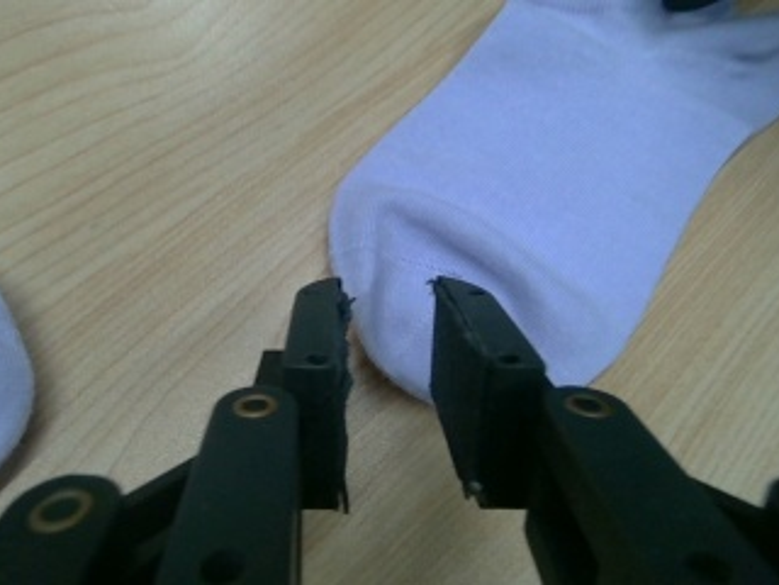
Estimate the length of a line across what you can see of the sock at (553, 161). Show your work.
Actual size: about 7.9 cm
Edge pixels: (442, 85), (672, 244)
Size in the image = sqrt((672 - 442)^2 + (244 - 85)^2) = 280 px
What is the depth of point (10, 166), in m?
0.140
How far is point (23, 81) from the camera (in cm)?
15.2
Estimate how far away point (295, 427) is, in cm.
6.6
